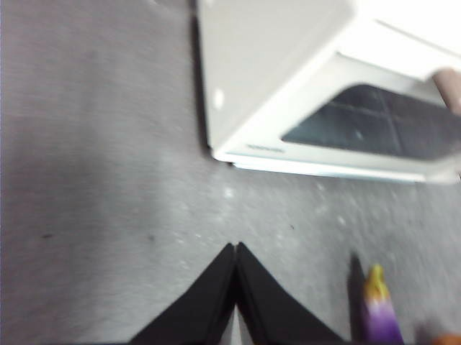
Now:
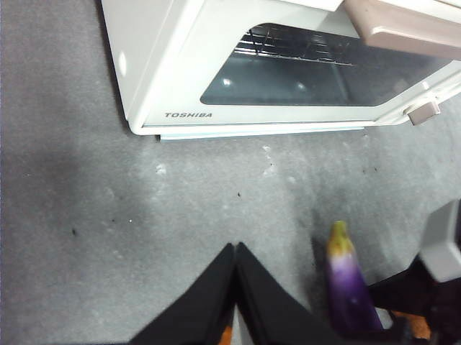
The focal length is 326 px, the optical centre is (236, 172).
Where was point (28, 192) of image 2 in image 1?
[120, 196]
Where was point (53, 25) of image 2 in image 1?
[154, 56]
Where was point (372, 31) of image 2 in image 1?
[458, 104]
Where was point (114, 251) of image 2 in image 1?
[182, 261]
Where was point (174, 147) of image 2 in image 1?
[241, 175]
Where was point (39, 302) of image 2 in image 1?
[117, 297]
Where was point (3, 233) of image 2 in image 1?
[96, 230]
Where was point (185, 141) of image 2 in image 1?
[250, 171]
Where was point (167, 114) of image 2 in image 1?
[248, 146]
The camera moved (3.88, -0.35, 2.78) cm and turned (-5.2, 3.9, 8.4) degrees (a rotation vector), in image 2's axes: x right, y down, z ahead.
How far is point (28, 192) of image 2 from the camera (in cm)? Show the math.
Match in image 1: (120, 196)
Lens distortion: small
Without the rotation = (120, 196) rotated by (5.2, -3.9, -8.4) degrees = (98, 185)
Disparity in x = 98 - 28 = 70 px
Pixels from centre = 98 - 236 = -138 px
Depth = (focal length * move right - pixels from centre * move ahead) / disparity = (326 * 3.88 - (-138) * 2.78) / 70 = (1264.88 - (-383.64)) / 70 = 1648.52 / 70 = 23.6 cm
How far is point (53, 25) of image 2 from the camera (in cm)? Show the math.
Match in image 1: (154, 56)
Lens distortion: small
Without the rotation = (154, 56) rotated by (5.2, -3.9, -8.4) degrees = (107, 34)
Disparity in x = 107 - 53 = 54 px
Pixels from centre = 107 - 236 = -129 px
Depth = (focal length * move right - pixels from centre * move ahead) / disparity = (326 * 3.88 - (-129) * 2.78) / 54 = (1264.88 - (-358.62)) / 54 = 1623.5 / 54 = 30.1 cm
